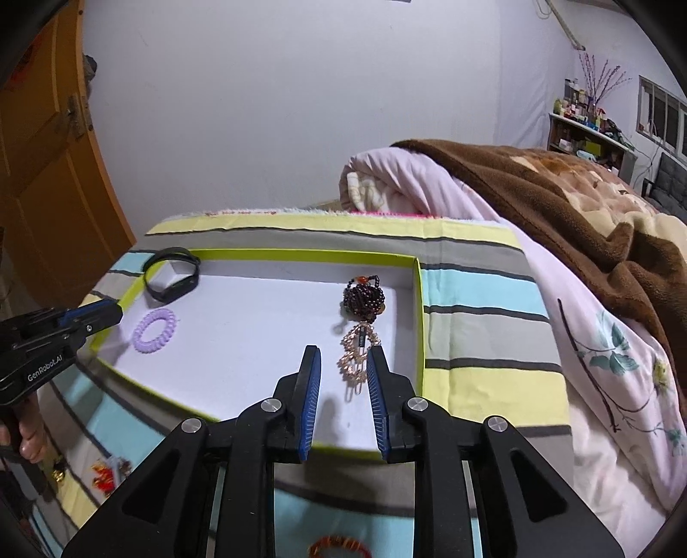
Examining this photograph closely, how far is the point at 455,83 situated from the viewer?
101.5cm

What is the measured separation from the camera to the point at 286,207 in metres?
1.271

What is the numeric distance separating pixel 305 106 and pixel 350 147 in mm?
306

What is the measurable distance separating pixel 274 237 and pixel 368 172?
348mm

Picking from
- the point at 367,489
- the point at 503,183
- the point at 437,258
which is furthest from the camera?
the point at 503,183

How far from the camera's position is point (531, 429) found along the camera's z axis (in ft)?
0.393

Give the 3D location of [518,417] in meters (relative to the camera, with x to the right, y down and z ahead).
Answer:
(0.114, 0.084, 0.128)

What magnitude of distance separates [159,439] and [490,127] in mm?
1900

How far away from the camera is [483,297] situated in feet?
0.677

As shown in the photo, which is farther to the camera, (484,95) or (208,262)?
(484,95)

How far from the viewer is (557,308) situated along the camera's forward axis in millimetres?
241

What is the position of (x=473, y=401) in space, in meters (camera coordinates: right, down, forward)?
(0.084, 0.073, 0.143)

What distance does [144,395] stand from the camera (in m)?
0.161

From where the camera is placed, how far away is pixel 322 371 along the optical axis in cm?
17.5

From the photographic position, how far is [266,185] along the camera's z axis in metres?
1.166

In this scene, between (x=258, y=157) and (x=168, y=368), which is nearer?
(x=168, y=368)

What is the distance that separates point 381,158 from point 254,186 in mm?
831

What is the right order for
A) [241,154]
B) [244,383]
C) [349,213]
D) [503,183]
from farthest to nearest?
[241,154]
[503,183]
[349,213]
[244,383]

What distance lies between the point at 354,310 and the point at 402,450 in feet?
0.467

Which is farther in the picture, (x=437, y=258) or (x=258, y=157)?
(x=258, y=157)

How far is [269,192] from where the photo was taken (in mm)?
1194

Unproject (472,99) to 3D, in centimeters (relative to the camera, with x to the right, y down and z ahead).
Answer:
(75.5, -108.8, 109.1)

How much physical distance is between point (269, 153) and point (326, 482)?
1236 millimetres
